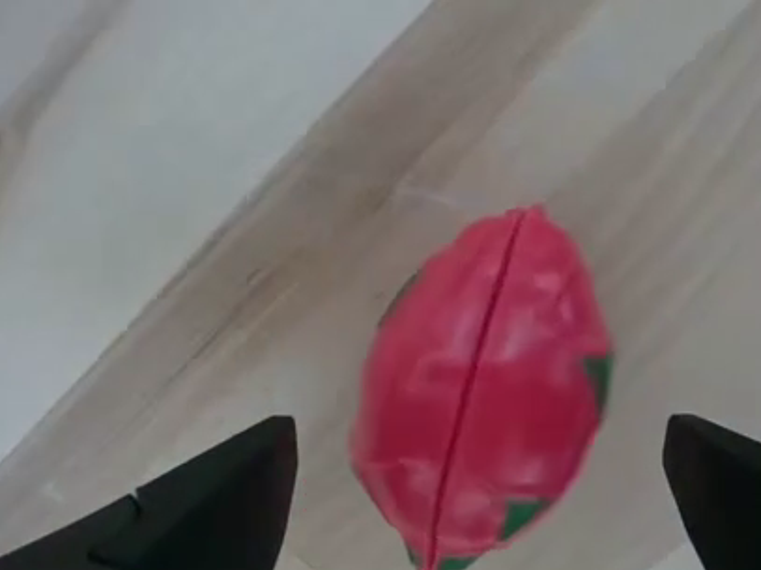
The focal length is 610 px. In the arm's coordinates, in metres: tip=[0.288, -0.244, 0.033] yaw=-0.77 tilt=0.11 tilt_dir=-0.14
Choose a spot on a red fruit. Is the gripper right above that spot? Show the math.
Red fruit: pixel (490, 356)
Where the gripper would land: (487, 447)
Offset right in the picture: about -0.002 m
Offset up in the picture: about 0.019 m
Picture right, in the arm's axes = (cos(yaw), sin(yaw)) = (cos(-0.77), sin(-0.77)) = (0.718, -0.696)
Picture up, in the arm's axes = (-sin(yaw), cos(yaw)) = (0.696, 0.718)
Move = offset right * picture right + offset up * picture up = -0.002 * (0.718, -0.696) + 0.019 * (0.696, 0.718) = (0.012, 0.015) m
Goal = tip + move = (0.288, -0.244) + (0.012, 0.015) = (0.300, -0.229) m
Length of the move = sqrt(0.012^2 + 0.015^2) = 0.019 m
Lined up (within 0.02 m)? 0.019 < 0.02, so yes
